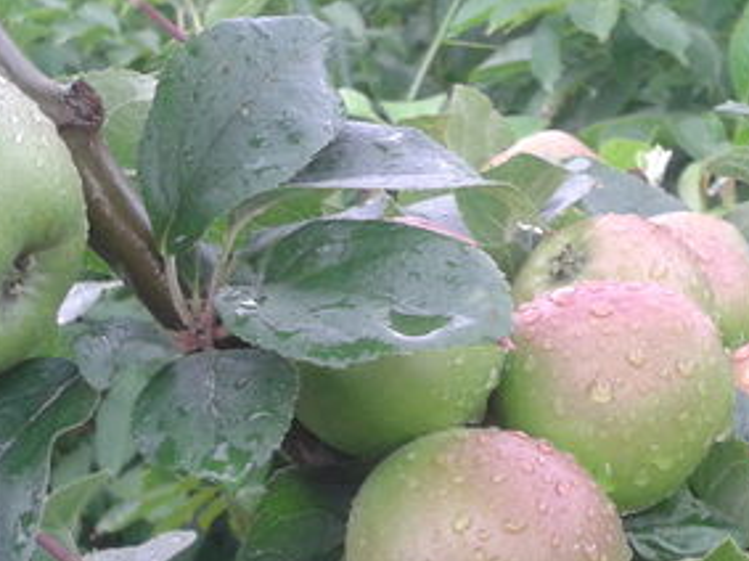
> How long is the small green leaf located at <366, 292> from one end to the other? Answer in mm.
67 mm.
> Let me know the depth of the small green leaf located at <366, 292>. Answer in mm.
551 mm.
